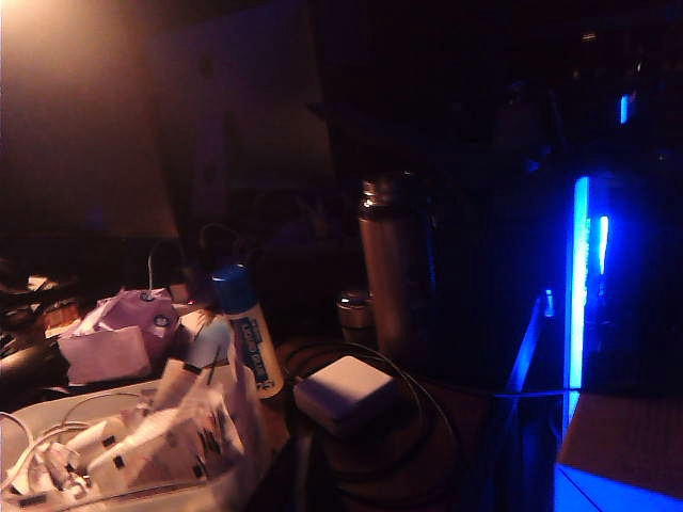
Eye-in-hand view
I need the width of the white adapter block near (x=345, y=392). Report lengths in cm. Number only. 9.3
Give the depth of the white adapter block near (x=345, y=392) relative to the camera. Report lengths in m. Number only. 0.472
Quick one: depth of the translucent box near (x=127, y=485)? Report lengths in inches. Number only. 13.1
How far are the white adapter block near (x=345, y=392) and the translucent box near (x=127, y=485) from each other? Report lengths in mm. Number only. 205
